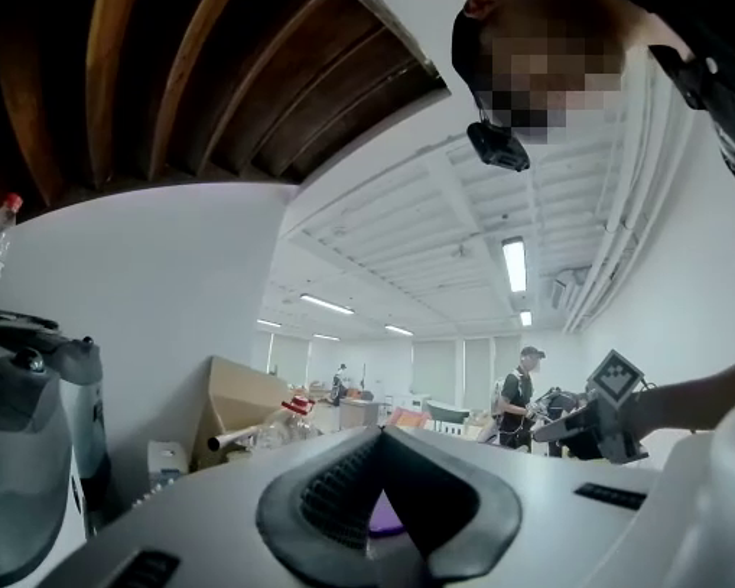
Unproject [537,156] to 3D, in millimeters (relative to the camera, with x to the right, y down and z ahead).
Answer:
(1166, -1003, 1176)

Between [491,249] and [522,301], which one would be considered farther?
[522,301]

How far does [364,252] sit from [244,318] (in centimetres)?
178.4

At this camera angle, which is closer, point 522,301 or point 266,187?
point 266,187

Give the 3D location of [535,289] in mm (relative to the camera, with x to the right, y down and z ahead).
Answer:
(2540, -123, 2820)

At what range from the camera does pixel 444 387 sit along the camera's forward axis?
16.329ft

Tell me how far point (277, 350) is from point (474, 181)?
5468mm

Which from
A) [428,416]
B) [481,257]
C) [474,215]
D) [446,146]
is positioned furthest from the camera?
[428,416]

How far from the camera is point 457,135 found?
3.330 feet

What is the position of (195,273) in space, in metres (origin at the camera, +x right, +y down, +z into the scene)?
(-0.972, -0.136, 1.076)

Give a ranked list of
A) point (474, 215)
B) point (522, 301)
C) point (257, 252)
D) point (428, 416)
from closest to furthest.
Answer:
point (257, 252) → point (474, 215) → point (428, 416) → point (522, 301)

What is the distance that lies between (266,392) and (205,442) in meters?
0.545

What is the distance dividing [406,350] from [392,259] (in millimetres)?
3269

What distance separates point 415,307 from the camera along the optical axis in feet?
13.853

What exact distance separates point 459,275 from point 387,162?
7.288 feet

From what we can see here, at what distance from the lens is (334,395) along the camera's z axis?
17.669ft

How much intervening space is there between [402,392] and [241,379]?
4.906 metres

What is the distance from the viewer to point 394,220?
2.151 meters

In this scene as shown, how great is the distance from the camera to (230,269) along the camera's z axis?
125.4cm

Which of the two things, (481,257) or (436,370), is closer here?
(481,257)

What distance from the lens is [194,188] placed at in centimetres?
107.0

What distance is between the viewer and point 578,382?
327.8 centimetres

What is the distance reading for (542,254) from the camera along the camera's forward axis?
2.226 m
